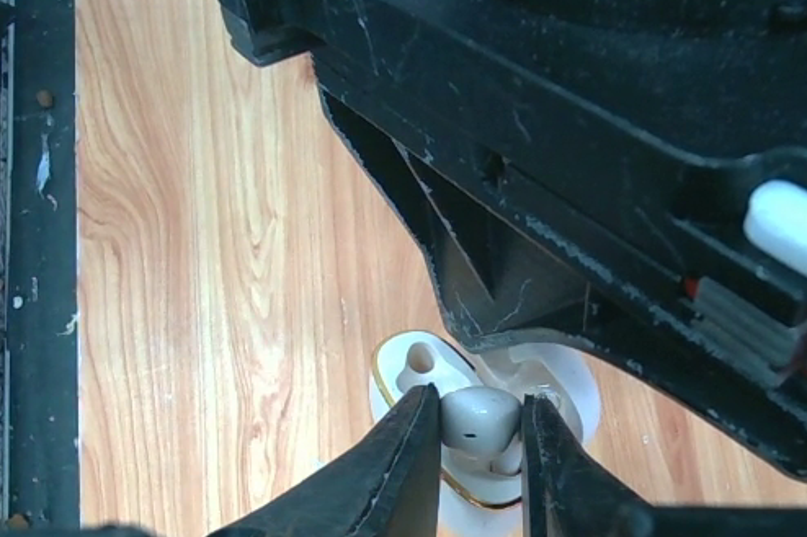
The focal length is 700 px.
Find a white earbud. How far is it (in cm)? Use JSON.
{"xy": [479, 412], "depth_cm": 14.9}
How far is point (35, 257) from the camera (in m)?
0.325
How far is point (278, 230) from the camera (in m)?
0.336
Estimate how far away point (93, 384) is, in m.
0.307
